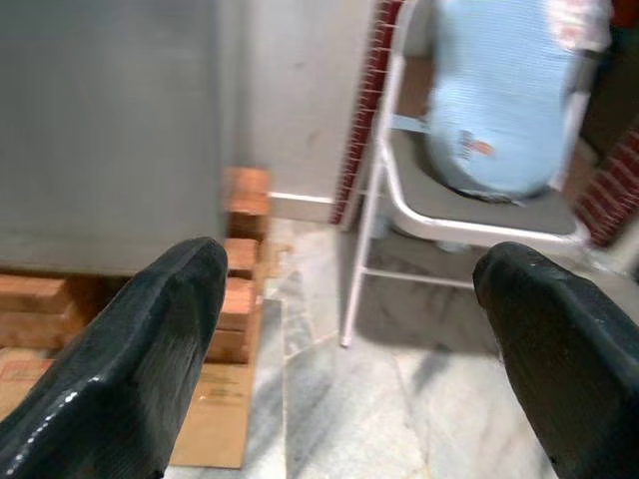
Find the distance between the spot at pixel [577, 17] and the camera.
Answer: 71.7 cm
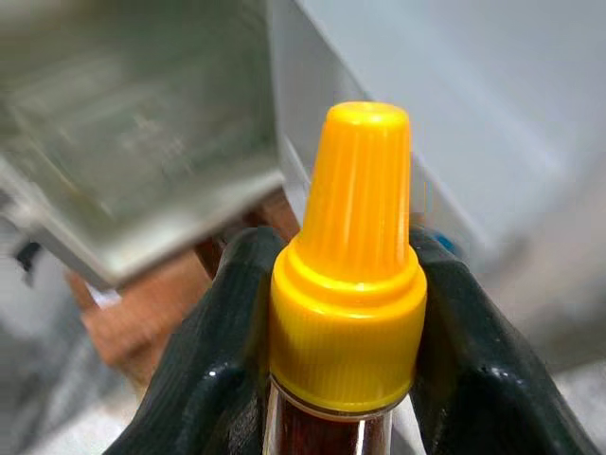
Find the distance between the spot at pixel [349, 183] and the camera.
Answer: 6.1 cm
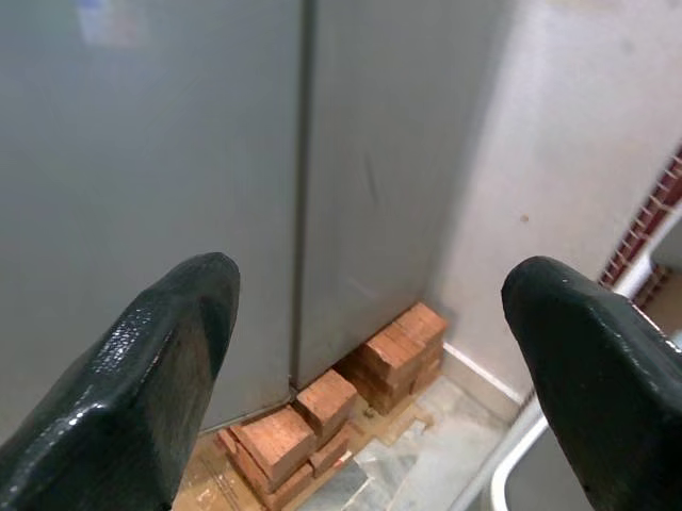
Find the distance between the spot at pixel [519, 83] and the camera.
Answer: 70.7 cm
